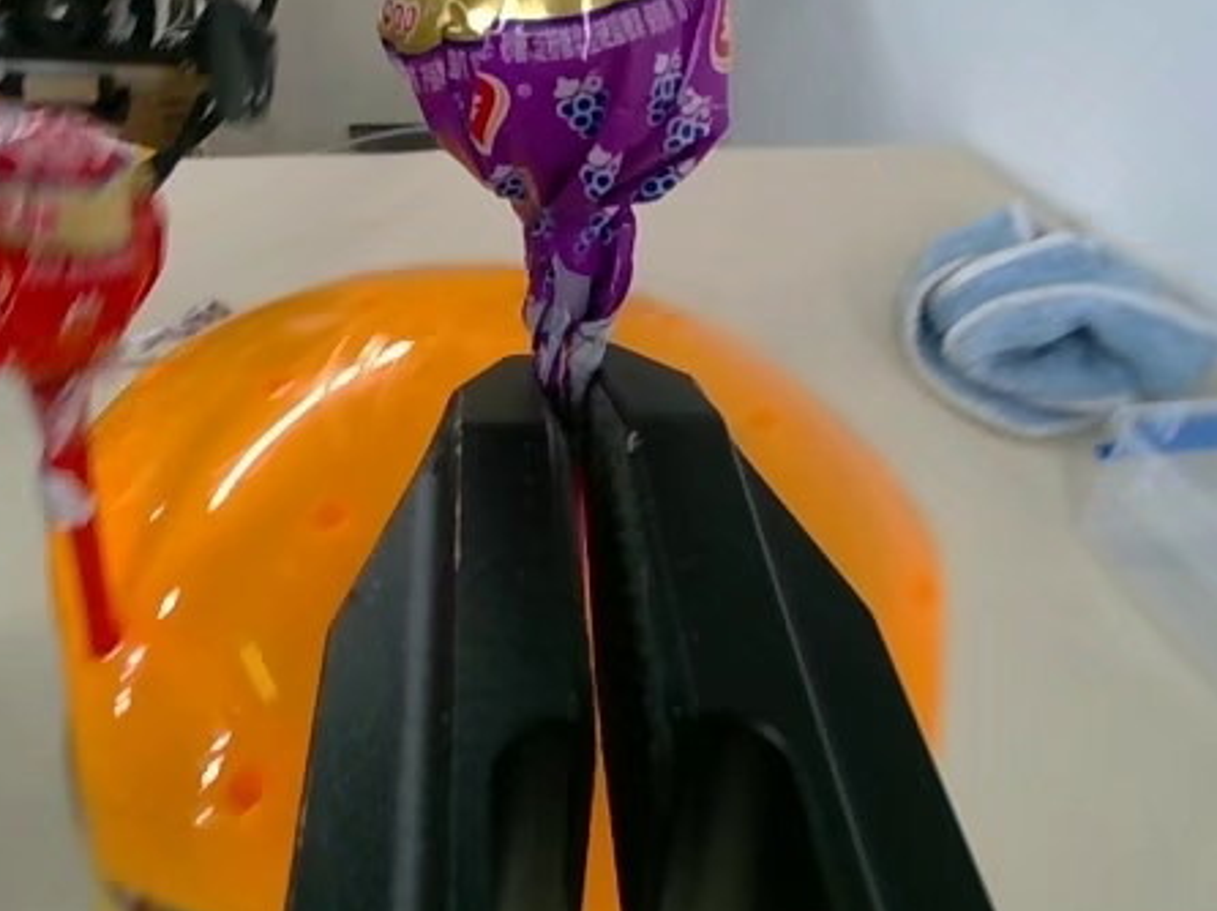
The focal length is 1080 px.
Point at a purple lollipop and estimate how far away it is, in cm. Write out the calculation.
Pixel: (558, 31)
Endpoints: (467, 170), (730, 49)
Size in the image = √((730 − 467)² + (170 − 49)²) = 289 px
Physical size ≈ 2.5 cm
Distance from the camera = focal length × physical size ÷ size in the image = 1080 × 2.5 ÷ 289 = 9.3 cm
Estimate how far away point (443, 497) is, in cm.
7.3
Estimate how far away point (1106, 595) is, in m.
0.450
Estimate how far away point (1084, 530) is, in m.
0.480
